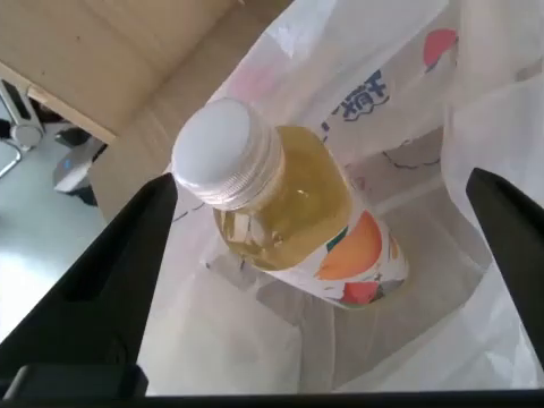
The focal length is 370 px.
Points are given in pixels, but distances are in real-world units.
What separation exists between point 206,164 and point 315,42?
0.238 ft

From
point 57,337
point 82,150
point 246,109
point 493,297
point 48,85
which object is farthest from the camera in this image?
point 82,150

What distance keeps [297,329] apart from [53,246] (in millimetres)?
2001

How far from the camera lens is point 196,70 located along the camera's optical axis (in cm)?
53.9

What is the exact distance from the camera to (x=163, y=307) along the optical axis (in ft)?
0.760

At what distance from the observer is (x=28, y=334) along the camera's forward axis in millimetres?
68

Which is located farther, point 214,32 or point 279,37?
point 214,32

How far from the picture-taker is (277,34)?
0.506ft

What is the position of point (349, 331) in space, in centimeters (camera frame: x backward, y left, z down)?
(-24.9, -5.3, 8.6)

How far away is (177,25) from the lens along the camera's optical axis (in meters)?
0.500

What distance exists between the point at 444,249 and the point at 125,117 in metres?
0.485

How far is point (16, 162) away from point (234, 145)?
118.23 inches

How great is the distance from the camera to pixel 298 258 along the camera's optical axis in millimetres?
149

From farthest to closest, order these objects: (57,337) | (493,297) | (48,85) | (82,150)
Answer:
(82,150) → (48,85) → (493,297) → (57,337)

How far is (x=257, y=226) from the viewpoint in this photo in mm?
143

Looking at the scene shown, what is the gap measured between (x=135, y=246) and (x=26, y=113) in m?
1.791

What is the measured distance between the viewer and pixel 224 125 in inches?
5.04

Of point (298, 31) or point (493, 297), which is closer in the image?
point (298, 31)

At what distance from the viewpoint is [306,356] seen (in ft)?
0.844

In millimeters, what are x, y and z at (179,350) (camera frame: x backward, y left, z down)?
(-240, 59, 94)

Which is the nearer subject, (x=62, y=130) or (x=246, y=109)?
(x=246, y=109)

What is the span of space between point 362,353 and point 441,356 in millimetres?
49

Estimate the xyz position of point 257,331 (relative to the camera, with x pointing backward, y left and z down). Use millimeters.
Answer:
(-270, 10, 93)
